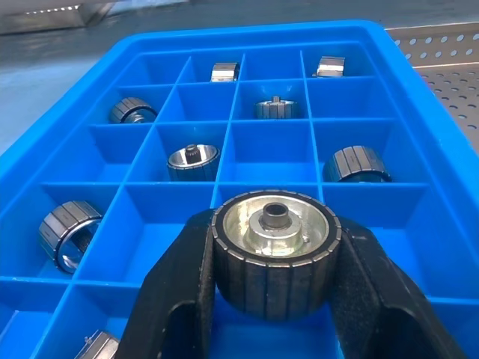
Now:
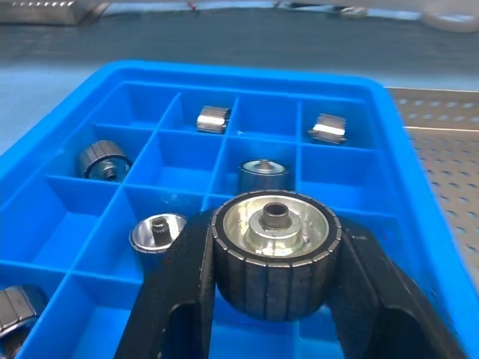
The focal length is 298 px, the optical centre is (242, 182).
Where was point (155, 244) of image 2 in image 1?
[188, 166]
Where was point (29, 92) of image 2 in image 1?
[53, 82]
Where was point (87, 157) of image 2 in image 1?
[118, 110]
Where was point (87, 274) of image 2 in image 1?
[136, 186]
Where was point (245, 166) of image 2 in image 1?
[259, 104]
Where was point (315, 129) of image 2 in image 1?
[318, 69]
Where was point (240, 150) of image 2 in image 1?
[253, 92]
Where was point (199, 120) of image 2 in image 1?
[212, 75]
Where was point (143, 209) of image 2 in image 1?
[173, 146]
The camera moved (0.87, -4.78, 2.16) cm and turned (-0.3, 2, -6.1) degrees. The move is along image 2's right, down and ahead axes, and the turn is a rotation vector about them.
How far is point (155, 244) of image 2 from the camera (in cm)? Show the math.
In image 1: (188, 166)
Lens distortion: small
Without the rotation = (188, 166) rotated by (0.3, -2, 6.1) degrees = (179, 158)
Disparity in y = 158 − 244 = -86 px
Pixels from centre = 158 − 182 = -24 px
Depth = (focal length × move down − pixels from centre × move ahead) ÷ disparity = (298 × (-4.78) − (-24) × 2.16) ÷ (-86) = (-1424.44 − (-51.84)) ÷ (-86) = -1372.6 ÷ (-86) = 16.0 cm
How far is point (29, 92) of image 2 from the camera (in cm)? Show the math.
In image 1: (53, 82)
Lens distortion: too large to triangulate
Depth by eye ≈ 32.5 cm
